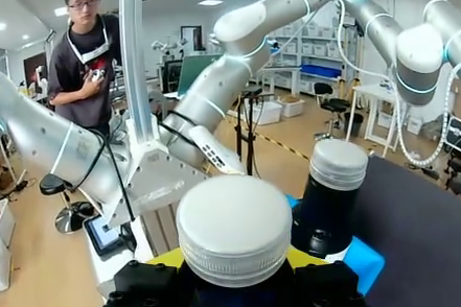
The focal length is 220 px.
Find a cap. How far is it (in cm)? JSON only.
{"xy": [233, 218], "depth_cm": 7.5}
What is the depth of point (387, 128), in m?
2.842
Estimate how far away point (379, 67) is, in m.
3.150
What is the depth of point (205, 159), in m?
0.557
